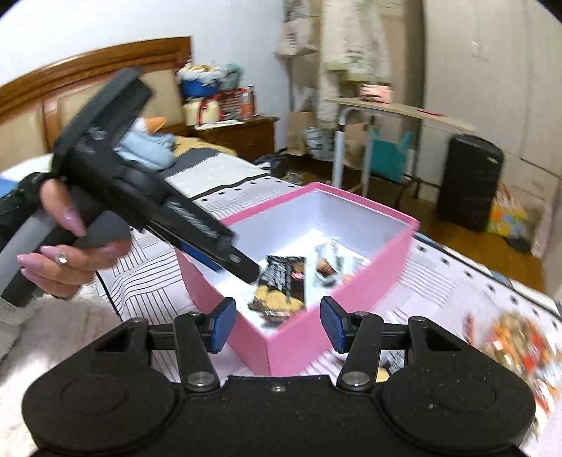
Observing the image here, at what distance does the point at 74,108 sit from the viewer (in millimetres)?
777

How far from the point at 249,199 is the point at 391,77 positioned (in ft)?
4.432

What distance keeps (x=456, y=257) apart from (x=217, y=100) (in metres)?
1.285

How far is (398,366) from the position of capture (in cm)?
25.6

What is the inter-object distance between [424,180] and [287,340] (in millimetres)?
1623

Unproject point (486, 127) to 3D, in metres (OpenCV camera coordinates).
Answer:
(1.211, -0.683, 1.039)

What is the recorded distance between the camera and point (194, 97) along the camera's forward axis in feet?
3.652

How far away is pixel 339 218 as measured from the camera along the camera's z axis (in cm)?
45.6

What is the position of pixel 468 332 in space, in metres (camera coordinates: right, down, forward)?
(0.221, 0.101, 0.233)

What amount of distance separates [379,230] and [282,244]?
6.77 inches

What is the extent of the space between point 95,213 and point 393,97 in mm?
1763

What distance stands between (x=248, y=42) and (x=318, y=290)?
1.634m

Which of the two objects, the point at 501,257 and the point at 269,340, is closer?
the point at 269,340

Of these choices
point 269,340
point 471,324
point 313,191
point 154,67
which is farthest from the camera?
point 154,67

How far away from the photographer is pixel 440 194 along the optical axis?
1.298 meters

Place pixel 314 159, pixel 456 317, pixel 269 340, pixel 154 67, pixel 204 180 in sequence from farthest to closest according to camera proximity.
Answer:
1. pixel 314 159
2. pixel 154 67
3. pixel 204 180
4. pixel 456 317
5. pixel 269 340

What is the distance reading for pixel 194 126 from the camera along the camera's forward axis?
1.145m

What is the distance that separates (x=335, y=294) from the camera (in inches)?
9.32

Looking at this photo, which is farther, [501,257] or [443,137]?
[443,137]

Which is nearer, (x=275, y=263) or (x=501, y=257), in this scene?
(x=275, y=263)

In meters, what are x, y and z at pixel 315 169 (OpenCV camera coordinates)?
(0.263, -0.520, 1.748)

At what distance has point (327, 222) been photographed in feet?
1.580

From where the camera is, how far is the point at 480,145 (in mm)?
988
